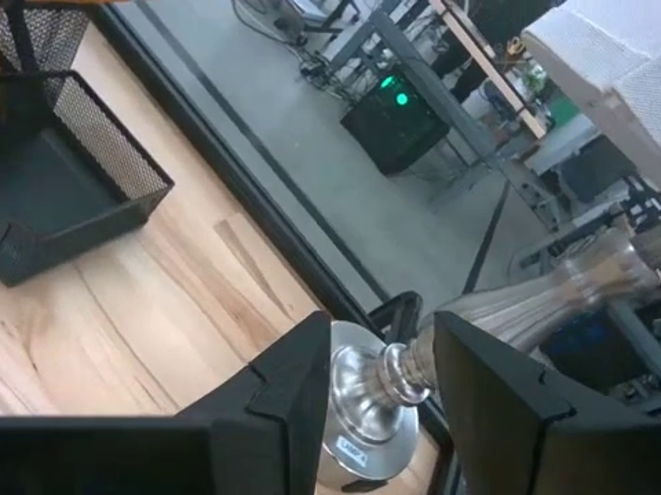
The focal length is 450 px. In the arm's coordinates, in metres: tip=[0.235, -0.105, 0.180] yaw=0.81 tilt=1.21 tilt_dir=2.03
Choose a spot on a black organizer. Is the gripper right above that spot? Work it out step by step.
Black organizer: pixel (30, 169)
Where the gripper would land: (87, 483)
Offset right in the image: about -0.100 m
Offset up in the image: about 0.176 m
Image right, in the arm's axes = (cos(yaw), sin(yaw)) = (cos(0.81), sin(0.81)) = (0.689, 0.724)
Image up, in the arm's axes = (-sin(yaw), cos(yaw)) = (-0.724, 0.689)
Move = offset right * image right + offset up * image up = -0.100 * (0.689, 0.724) + 0.176 * (-0.724, 0.689) = (-0.196, 0.049) m
Target = tip + move = (0.235, -0.105) + (-0.196, 0.049) = (0.039, -0.056) m
Length of the move = sqrt((-0.196)^2 + 0.049^2) = 0.202 m
Lined up (within 0.02 m)? 0.202 >= 0.02, so no
